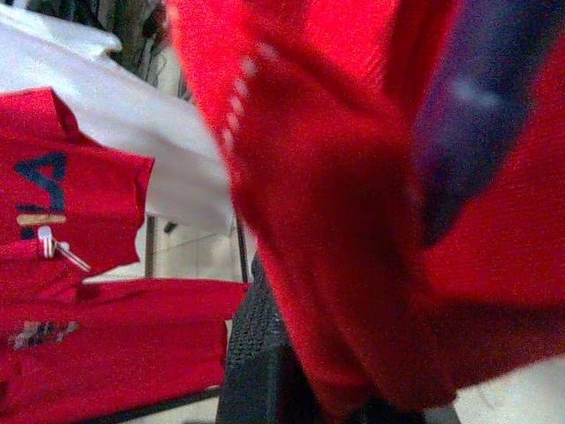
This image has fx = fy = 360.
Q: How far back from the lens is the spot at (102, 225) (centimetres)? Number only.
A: 71.6
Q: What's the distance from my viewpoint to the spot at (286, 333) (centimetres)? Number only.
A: 6.0
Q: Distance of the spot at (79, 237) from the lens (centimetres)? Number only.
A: 70.1
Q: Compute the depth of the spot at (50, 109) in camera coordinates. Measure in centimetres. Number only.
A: 60.5
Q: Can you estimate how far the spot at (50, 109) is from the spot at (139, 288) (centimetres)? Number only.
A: 34.8
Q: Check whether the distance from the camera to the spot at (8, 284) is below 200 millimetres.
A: No
